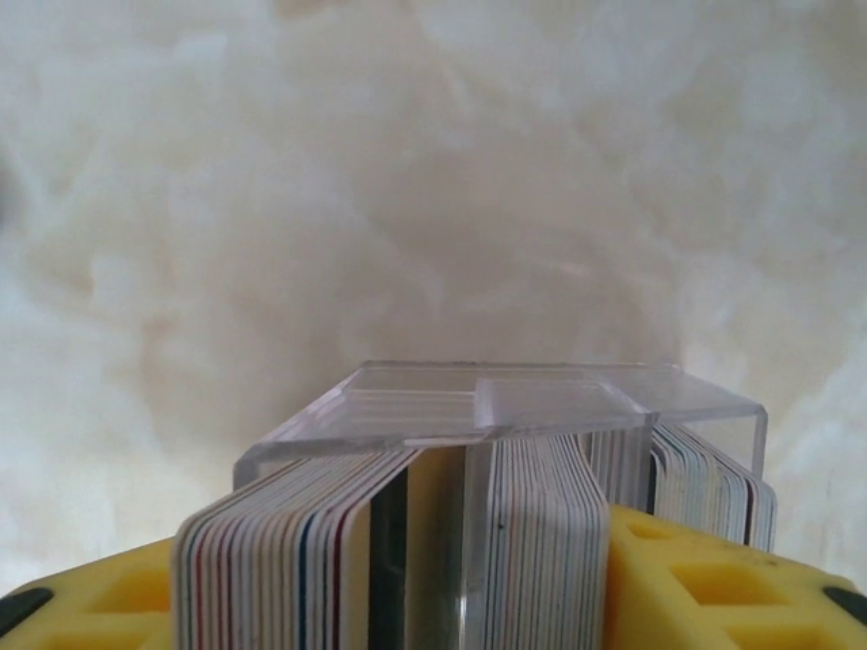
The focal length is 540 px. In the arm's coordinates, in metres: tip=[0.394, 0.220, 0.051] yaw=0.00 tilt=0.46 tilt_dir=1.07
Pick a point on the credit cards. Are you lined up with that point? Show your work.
Credit cards: at (286, 543)
Going straight down, the gripper lands at: (437, 532)
Offset right in the picture ≈ -0.024 m
Offset up in the picture ≈ 0.017 m, after correcting for the viewing angle (in raw pixels, the point is below the landing spot)
Picture right, in the arm's axes = (cos(yaw), sin(yaw)) = (cos(0.00), sin(0.00)) = (1.000, 0.000)
Picture up, in the arm's axes = (-sin(yaw), cos(yaw)) = (0.000, 1.000)
Move = offset right × picture right + offset up × picture up = -0.024 × (1.000, 0.000) + 0.017 × (0.000, 1.000) = (-0.024, 0.017) m
Target = tip + move = (0.394, 0.220) + (-0.024, 0.017) = (0.370, 0.237) m
Distance to move = √((-0.024)² + 0.017²) = 0.029 m
Lined up (within 0.02 m)? 0.029 ≥ 0.02, so no
